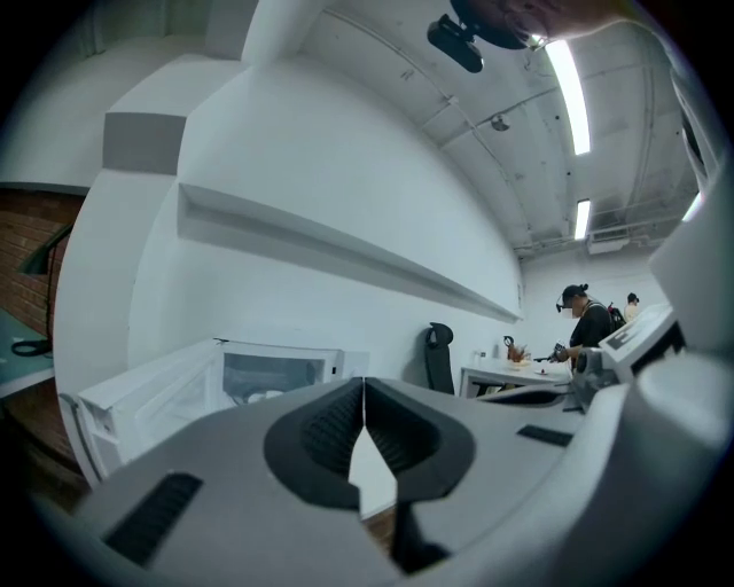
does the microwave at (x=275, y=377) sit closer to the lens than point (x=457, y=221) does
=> yep
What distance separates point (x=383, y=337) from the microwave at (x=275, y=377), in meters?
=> about 0.604 m
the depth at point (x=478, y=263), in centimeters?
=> about 159.0 cm
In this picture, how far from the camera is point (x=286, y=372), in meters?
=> about 0.604 m
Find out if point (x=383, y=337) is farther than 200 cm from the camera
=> nope
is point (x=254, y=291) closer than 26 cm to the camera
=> nope
